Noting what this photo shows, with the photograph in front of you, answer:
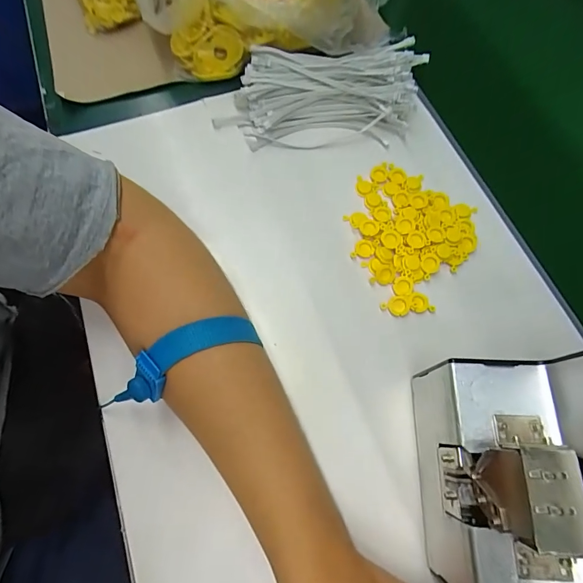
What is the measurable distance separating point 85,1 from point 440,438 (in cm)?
54.8

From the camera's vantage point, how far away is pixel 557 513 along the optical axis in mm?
162

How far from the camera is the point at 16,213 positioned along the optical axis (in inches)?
7.59

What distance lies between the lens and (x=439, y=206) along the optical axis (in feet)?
1.10

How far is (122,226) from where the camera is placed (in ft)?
0.74

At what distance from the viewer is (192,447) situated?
0.26 meters

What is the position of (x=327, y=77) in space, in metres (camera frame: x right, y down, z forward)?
(0.035, -0.211, 0.351)

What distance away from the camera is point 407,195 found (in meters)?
0.34

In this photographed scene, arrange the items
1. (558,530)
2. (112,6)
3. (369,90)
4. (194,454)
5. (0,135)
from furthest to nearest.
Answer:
(112,6), (369,90), (194,454), (0,135), (558,530)

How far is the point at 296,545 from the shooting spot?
19.7 cm

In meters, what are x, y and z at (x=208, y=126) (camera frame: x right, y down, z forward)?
(-0.086, -0.171, 0.368)

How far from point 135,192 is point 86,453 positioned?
247 mm

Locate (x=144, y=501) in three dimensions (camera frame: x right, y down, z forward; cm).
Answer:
(-10.3, 14.7, 24.9)

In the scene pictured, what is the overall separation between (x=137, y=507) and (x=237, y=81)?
1.264 ft

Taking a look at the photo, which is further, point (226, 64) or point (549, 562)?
point (226, 64)

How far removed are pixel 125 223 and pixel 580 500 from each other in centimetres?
28.2

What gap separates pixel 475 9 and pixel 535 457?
0.67 m

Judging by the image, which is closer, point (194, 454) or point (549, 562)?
point (549, 562)

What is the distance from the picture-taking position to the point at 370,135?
1.183ft

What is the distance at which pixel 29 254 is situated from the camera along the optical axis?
206 millimetres

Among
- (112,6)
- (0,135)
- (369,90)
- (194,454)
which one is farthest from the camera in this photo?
(112,6)

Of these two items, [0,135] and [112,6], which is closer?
[0,135]

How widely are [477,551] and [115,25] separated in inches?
22.39
